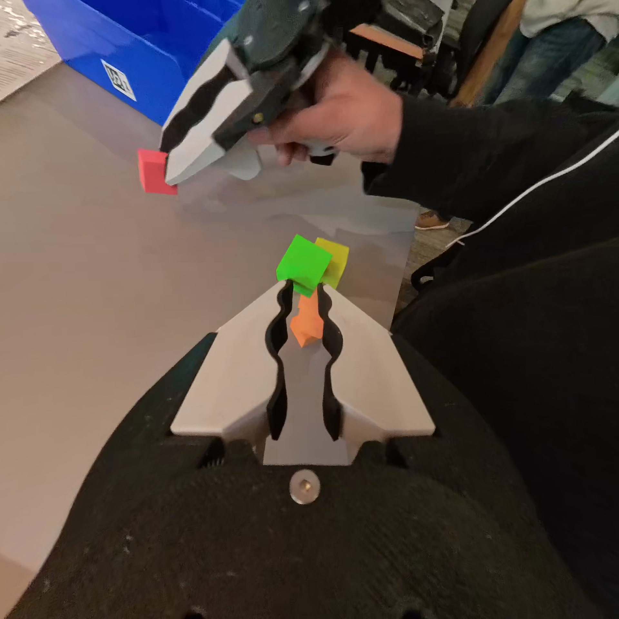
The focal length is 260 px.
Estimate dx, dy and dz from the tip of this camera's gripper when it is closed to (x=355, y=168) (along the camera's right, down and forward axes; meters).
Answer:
(0.068, -0.193, 0.228)

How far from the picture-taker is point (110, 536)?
0.147 feet

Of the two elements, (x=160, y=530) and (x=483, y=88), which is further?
(x=483, y=88)

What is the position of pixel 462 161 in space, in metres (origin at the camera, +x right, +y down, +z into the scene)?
(0.136, -0.132, 0.231)

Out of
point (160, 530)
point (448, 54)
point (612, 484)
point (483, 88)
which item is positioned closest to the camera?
point (160, 530)

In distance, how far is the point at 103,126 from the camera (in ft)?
1.10

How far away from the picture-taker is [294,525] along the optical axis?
1.78 inches

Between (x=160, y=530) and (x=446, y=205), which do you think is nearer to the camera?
(x=160, y=530)

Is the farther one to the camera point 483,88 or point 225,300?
point 483,88

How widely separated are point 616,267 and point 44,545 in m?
0.40

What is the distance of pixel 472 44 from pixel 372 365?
88.95 inches

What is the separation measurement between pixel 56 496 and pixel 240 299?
0.643ft

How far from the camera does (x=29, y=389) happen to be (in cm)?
20.6

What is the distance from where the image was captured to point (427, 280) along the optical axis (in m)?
1.00

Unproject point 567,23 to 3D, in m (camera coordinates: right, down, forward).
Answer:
(0.959, -1.060, 0.964)

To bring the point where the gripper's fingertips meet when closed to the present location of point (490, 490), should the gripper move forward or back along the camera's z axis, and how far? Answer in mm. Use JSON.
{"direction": "back", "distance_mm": 99}

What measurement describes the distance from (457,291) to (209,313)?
0.23m

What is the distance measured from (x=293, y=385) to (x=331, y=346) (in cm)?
14.7

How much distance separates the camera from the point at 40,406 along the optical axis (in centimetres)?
20.2

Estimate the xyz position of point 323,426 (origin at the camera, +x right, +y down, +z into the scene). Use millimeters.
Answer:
(13, 103, 229)

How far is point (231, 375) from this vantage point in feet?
0.26

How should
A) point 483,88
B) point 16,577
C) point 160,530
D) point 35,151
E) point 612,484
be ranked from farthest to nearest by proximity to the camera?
point 483,88
point 35,151
point 16,577
point 612,484
point 160,530

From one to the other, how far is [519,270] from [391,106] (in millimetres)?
164

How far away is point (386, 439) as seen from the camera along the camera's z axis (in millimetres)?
63

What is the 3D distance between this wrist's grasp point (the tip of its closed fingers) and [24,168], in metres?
0.37

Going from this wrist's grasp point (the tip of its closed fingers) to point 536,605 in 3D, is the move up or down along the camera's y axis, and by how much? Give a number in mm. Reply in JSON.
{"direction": "down", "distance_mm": 57}

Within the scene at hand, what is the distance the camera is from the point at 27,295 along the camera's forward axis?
0.23m
